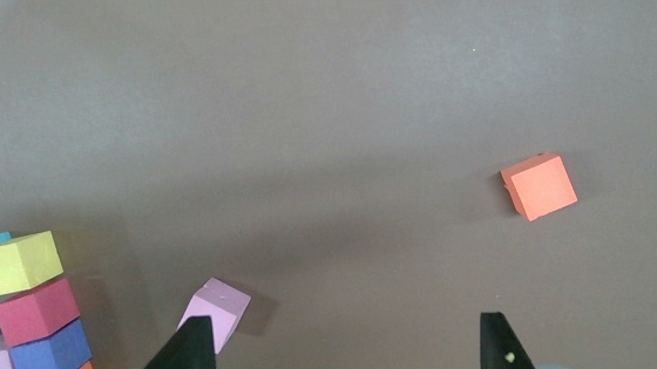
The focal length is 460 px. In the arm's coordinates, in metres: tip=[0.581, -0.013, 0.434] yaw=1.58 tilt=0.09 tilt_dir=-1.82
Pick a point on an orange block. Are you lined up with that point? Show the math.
Orange block: at (541, 186)
Going straight down, the gripper lands at: (394, 169)
Offset right in the image ≈ 0.174 m
Offset up in the image ≈ -0.015 m
Image right, in the arm's axes = (cos(yaw), sin(yaw)) = (cos(1.58), sin(1.58)) = (-0.009, 1.000)
Image up, in the arm's axes = (-sin(yaw), cos(yaw)) = (-1.000, -0.009)
Move = offset right * image right + offset up * image up = 0.174 * (-0.009, 1.000) + (-0.015) * (-1.000, -0.009) = (0.013, 0.174) m
Target = tip + move = (0.581, -0.013) + (0.013, 0.174) = (0.594, 0.161) m
Length of the move = sqrt(0.013^2 + 0.174^2) = 0.174 m
Lined up (within 0.02 m)? 0.174 >= 0.02, so no
